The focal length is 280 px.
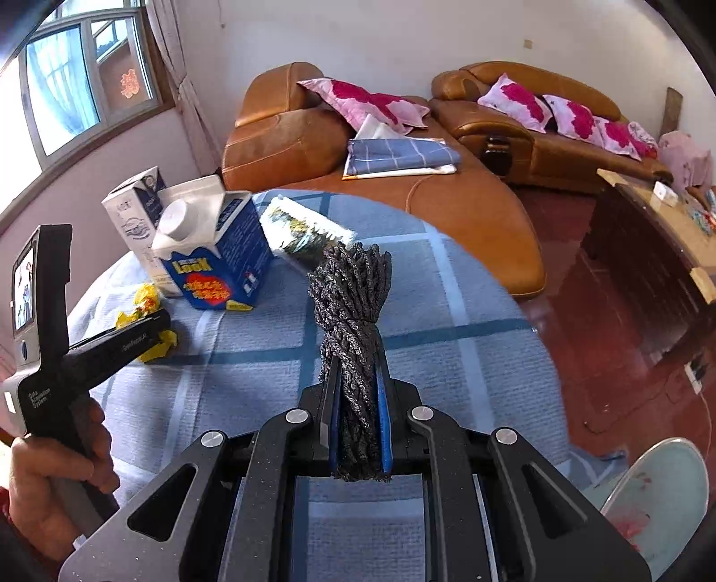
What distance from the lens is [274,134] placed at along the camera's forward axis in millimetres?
846

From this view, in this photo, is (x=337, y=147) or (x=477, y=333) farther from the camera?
(x=337, y=147)

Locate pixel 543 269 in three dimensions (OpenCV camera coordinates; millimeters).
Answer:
(481, -62, 584)

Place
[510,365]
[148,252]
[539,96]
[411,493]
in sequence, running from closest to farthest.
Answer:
1. [411,493]
2. [510,365]
3. [148,252]
4. [539,96]

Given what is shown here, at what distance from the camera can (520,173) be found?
134.7cm

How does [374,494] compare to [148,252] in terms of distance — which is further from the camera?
[148,252]

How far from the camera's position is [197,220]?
0.172 meters

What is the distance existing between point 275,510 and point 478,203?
2.605 ft

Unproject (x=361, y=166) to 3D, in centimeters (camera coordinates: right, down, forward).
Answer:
(2.4, -41.8, 84.4)

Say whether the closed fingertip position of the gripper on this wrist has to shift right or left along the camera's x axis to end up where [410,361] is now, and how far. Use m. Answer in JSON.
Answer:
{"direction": "right", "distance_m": 0.034}

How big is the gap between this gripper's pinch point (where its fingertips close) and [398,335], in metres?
0.060

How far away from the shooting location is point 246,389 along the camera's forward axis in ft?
0.571

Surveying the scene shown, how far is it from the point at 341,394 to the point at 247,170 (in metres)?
0.984

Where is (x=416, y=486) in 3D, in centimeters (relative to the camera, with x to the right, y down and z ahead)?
(3.3, 10.0, 11.6)

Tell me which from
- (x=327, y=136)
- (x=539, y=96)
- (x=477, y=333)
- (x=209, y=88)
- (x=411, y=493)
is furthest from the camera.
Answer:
(x=209, y=88)

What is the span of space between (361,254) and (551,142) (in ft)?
5.916

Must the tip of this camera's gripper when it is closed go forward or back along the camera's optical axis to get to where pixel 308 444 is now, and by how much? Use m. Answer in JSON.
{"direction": "back", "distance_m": 0.060}

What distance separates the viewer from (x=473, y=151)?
1.308 meters

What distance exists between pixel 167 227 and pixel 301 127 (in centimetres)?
87.8

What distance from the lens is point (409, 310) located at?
19.4cm

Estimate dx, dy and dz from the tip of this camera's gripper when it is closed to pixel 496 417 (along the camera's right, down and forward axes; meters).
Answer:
(0.079, 0.033, 0.002)

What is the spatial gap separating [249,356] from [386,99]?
159.1 cm

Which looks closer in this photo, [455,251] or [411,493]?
[411,493]

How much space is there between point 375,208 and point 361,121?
0.953 m

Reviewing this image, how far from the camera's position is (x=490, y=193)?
0.713m

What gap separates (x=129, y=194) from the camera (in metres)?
0.159

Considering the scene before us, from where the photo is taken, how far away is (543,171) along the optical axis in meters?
1.295
